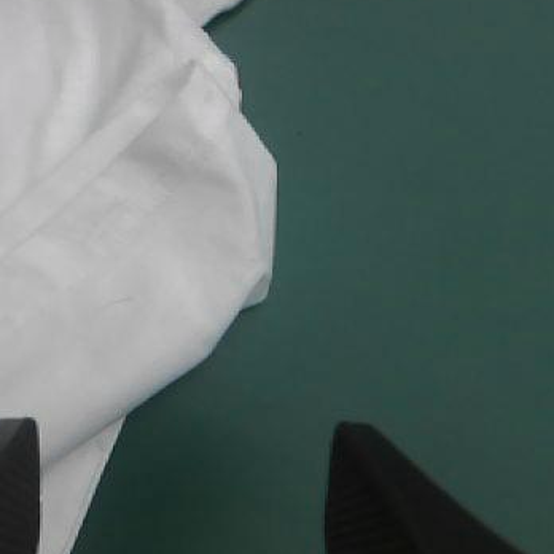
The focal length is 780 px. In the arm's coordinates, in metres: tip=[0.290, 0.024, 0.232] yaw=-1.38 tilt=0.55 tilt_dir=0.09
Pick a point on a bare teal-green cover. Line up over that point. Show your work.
Bare teal-green cover: at (464, 166)
Where the gripper would land: (149, 445)
Gap right in the picture ≈ 0.114 m
Gap up in the picture ≈ 0.104 m
Picture right, in the arm's axes = (cos(yaw), sin(yaw)) = (cos(-1.38), sin(-1.38)) = (0.190, -0.982)
Picture up, in the arm's axes = (-sin(yaw), cos(yaw)) = (0.982, 0.190)
Move = gap right · picture right + gap up · picture up = 0.114 · (0.190, -0.982) + 0.104 · (0.982, 0.190) = (0.124, -0.092) m
Goal = tip + move = (0.290, 0.024) + (0.124, -0.092) = (0.414, -0.068) m
Distance to move = √(0.124² + (-0.092)²) = 0.154 m
Lined up before the move (within 0.02 m)? 0.154 ≥ 0.02, so no
